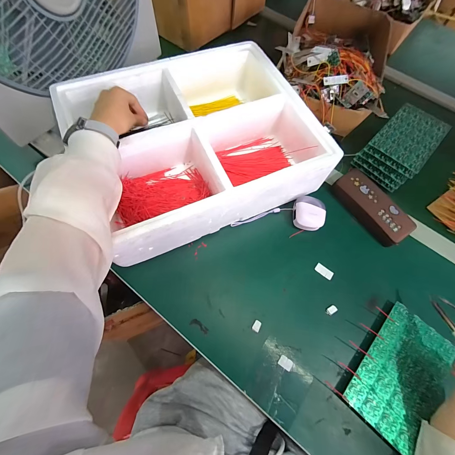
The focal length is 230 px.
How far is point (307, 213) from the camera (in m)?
0.407
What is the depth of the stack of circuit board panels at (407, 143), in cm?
50.3
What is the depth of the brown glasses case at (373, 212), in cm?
44.6
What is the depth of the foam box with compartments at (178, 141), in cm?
42.5
